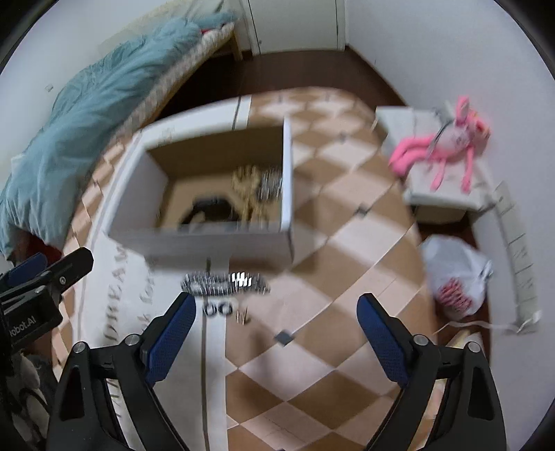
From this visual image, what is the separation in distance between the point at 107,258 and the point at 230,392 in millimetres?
243

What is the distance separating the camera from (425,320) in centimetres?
15.0

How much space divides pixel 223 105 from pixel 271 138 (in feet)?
0.72

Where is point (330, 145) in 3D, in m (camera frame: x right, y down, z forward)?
(0.073, -0.120, 0.259)

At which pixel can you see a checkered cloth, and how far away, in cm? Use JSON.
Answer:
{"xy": [330, 260], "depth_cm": 19.6}

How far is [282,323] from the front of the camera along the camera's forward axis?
178 mm

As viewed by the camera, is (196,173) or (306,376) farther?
(196,173)

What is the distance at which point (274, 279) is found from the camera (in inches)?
7.73

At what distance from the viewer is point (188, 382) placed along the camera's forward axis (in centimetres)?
16.1

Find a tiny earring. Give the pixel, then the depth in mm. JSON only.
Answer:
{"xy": [242, 316], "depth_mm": 185}

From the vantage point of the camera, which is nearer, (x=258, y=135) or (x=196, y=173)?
(x=258, y=135)

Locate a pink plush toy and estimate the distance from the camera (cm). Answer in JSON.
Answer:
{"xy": [447, 146], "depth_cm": 47.2}

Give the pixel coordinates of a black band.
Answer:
(212, 208)

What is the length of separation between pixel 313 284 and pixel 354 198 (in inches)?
4.11

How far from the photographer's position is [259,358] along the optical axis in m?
0.17

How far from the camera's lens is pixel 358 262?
0.19 m

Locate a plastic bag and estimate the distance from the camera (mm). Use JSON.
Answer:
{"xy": [454, 274], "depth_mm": 417}

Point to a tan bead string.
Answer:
(248, 187)

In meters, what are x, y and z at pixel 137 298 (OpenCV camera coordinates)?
(-0.162, 0.073, 0.205)

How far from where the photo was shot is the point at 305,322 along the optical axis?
175mm

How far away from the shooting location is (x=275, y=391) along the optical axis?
15.1 centimetres

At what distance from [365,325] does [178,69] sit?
1.03 m

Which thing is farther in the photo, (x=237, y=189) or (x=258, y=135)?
(x=237, y=189)
